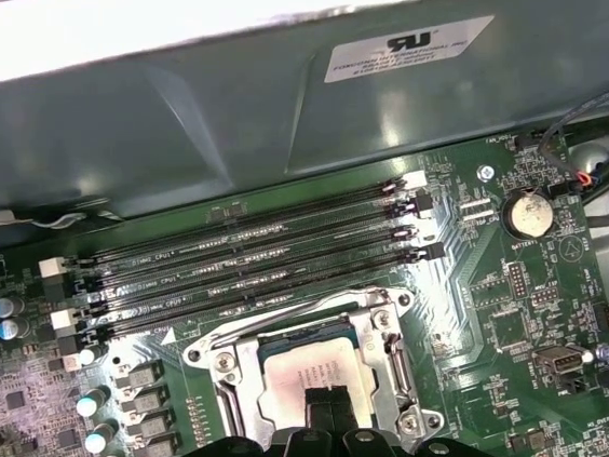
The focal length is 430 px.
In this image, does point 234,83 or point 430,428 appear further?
point 430,428

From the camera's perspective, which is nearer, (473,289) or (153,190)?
(153,190)

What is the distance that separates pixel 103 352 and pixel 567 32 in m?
0.190

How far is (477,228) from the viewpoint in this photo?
196mm

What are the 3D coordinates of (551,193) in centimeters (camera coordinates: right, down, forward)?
(11.6, -1.6, 20.0)

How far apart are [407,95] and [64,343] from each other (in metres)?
0.149

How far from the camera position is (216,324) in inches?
7.17

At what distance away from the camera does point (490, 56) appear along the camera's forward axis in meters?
0.097

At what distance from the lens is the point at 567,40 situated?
0.100 meters

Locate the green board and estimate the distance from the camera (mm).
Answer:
(522,298), 196 mm

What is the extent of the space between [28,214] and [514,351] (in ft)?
0.677

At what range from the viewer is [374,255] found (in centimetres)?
18.8

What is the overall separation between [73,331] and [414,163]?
0.519ft

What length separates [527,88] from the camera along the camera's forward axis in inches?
5.33

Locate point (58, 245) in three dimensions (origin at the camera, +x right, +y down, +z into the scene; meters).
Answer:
(-0.103, 0.007, 0.178)

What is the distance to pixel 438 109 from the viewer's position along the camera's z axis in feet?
0.444

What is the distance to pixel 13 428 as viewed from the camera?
172mm

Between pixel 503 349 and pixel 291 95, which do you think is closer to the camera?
pixel 291 95
